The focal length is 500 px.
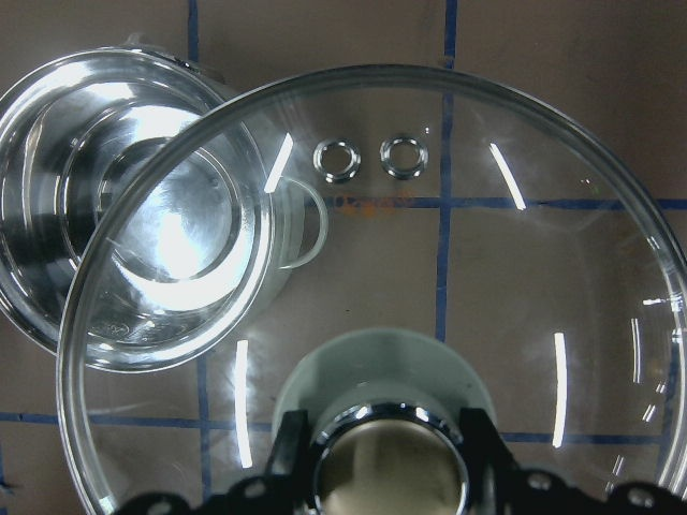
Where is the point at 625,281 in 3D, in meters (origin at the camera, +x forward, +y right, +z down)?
(0.461, 0.256, 0.026)

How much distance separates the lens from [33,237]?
0.408 metres

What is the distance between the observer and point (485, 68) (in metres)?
0.457

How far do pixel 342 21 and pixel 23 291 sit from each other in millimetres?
357

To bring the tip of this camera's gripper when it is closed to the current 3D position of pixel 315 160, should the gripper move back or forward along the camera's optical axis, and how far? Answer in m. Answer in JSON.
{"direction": "forward", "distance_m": 0.228}

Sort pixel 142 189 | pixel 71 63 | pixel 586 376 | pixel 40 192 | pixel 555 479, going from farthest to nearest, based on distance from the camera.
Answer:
pixel 586 376, pixel 40 192, pixel 71 63, pixel 142 189, pixel 555 479

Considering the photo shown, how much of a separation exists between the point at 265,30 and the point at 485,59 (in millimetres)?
206

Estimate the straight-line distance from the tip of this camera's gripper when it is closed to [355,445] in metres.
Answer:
0.036

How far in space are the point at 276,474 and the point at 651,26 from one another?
0.504m

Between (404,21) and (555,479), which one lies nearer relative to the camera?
(555,479)

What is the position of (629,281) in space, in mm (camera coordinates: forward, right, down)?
(460, 260, 26)

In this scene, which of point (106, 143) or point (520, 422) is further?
point (520, 422)

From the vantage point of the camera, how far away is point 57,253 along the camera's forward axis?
42.7cm

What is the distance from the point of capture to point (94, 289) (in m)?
0.188

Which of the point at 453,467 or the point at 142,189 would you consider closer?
the point at 453,467

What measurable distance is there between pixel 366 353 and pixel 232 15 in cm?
42.0

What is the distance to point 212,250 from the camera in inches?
17.72

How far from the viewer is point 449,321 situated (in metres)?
0.492

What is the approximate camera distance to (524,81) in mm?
456

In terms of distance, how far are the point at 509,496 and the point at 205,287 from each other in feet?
1.246

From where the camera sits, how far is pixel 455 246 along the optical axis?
48.1cm

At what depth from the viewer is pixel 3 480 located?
55.0 cm

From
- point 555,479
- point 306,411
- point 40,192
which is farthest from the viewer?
point 40,192

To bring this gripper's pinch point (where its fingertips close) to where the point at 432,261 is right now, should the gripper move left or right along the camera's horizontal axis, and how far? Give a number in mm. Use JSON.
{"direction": "right", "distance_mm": 69}

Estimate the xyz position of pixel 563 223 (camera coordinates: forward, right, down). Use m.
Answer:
(0.463, 0.199, -0.029)

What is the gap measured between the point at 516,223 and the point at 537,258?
0.038 m

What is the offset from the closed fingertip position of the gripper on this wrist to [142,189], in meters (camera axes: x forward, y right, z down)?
(0.027, -0.089, -0.085)
